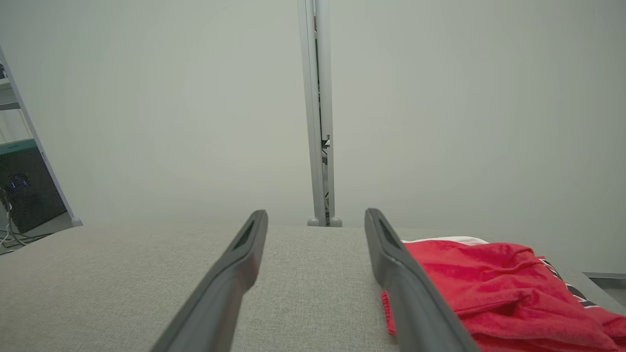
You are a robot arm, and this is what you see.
**Given 120cm, is the spot at pixel (373, 185) nearer the camera than that?**
yes

**Depth estimate for the spot at pixel (207, 194), please. In centimetres, please.**
~79.2cm

**How far is the spot at pixel (423, 206) from where the picture was taken? In centimetres, please.**
~70.4cm

**Camera-to-spot at pixel (482, 171) range? In centimetres, please.**
~63.8cm

**Do you think the spot at pixel (197, 204) or the spot at pixel (328, 129) is closer to the camera?**
the spot at pixel (328, 129)

